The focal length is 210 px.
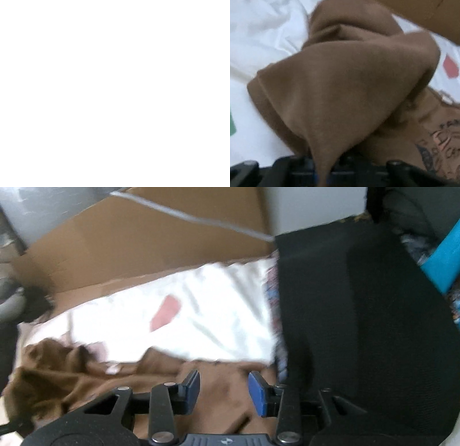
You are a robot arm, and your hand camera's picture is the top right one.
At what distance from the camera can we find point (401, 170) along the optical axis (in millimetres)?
85

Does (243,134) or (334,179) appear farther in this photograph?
(243,134)

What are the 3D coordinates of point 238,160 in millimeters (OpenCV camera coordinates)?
(-84, 54, 150)

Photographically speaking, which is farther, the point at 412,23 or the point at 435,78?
the point at 412,23

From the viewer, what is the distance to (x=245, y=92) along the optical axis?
0.184 metres

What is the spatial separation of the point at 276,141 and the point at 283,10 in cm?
17.9

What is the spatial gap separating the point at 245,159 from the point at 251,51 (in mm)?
113

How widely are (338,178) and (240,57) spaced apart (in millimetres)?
165

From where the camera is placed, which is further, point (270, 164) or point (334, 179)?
point (270, 164)

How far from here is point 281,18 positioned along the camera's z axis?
256 mm

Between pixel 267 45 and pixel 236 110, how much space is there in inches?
3.40

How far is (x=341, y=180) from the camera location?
9.2cm

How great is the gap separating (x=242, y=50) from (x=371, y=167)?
0.181 m

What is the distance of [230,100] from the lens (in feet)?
0.567

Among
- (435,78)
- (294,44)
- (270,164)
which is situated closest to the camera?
(270,164)

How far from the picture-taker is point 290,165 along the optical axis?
9.1 centimetres

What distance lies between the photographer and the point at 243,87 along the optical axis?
0.186 metres

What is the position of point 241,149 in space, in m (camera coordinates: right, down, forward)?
(-0.084, 0.046, 0.157)

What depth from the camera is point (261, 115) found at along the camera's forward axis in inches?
7.09

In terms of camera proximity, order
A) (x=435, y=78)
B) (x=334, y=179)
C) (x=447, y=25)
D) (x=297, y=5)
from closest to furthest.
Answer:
(x=334, y=179), (x=297, y=5), (x=435, y=78), (x=447, y=25)

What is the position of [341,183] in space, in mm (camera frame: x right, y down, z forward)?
(-1, 41, 92)

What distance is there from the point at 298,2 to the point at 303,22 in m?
0.050

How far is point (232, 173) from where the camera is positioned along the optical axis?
76 mm
